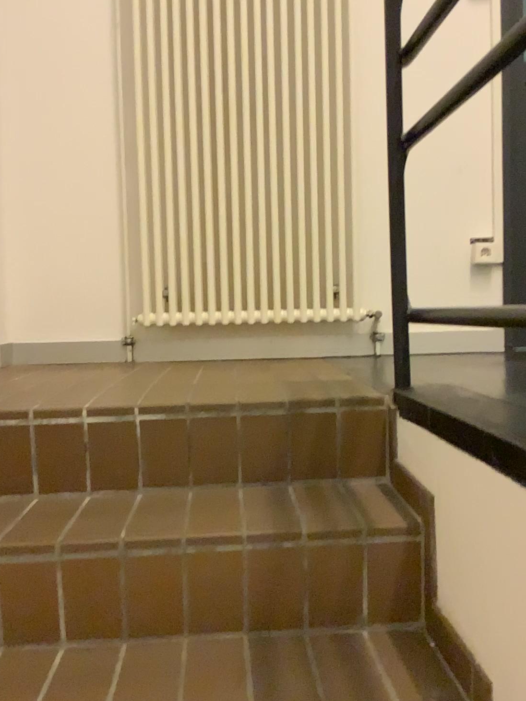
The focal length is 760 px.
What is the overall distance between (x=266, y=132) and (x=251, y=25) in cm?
37

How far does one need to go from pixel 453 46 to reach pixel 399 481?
73.5 inches

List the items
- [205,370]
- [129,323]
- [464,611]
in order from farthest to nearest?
[129,323], [205,370], [464,611]

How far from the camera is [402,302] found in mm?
1599

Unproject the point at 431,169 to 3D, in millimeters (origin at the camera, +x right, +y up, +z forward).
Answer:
(594, 640, 2656)

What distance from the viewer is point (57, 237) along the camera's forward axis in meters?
2.78

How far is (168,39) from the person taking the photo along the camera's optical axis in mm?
2644

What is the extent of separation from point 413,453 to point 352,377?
482 mm

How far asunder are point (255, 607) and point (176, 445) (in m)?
0.39

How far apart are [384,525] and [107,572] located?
0.49 metres

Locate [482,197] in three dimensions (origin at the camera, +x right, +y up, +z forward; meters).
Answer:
(0.77, 0.54, 2.65)

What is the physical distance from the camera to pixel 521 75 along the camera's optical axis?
2737mm

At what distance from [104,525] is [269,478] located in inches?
15.0

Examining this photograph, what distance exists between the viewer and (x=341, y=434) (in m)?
1.62

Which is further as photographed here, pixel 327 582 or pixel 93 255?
pixel 93 255

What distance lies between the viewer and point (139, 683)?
3.91 ft

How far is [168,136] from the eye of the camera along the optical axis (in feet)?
8.75

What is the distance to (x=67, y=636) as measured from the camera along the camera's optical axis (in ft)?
4.37

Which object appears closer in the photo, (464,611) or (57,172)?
(464,611)

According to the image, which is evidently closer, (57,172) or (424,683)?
(424,683)

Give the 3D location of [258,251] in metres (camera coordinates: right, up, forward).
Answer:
(-0.01, 0.35, 2.70)

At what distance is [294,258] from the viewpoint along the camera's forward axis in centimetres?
271

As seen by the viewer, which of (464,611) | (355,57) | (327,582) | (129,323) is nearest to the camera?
(464,611)
